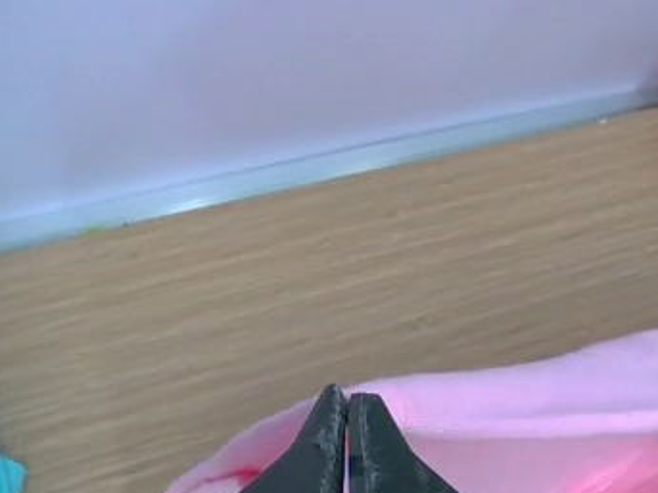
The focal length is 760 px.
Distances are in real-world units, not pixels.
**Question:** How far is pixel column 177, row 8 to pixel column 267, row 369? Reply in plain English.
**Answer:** Pixel column 177, row 8 and pixel column 267, row 369 are 279 millimetres apart.

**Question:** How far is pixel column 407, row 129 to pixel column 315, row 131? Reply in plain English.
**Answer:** Pixel column 407, row 129 and pixel column 315, row 131 are 100 millimetres apart.

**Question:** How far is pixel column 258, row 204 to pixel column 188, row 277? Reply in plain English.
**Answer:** Pixel column 258, row 204 and pixel column 188, row 277 are 96 millimetres apart.

